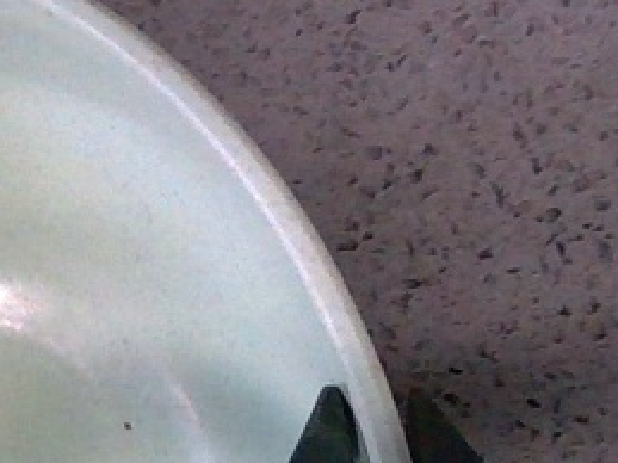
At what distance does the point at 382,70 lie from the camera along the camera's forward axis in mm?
153

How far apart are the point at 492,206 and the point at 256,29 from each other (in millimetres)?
47

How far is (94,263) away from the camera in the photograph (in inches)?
4.99

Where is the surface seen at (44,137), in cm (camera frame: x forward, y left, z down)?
(11.6, 3.3, -1.2)

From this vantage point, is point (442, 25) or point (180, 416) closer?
point (180, 416)

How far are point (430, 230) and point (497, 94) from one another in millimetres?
25

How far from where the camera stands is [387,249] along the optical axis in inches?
5.78

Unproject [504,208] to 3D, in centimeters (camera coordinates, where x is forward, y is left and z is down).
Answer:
(14.9, -3.0, -0.4)

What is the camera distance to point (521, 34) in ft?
0.510

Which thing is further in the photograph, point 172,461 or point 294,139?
point 294,139

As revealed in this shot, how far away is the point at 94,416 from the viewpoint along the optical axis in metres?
0.130

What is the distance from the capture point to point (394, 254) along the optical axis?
0.481 ft

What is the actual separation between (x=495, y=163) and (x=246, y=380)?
0.056 meters

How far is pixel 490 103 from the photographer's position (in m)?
0.153

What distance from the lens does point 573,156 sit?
0.151m

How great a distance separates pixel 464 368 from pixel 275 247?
6.7 cm

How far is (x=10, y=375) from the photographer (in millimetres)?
131

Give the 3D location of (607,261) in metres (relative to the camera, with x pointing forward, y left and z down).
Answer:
(0.148, -0.046, 0.005)

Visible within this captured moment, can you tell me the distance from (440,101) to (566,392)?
0.160ft
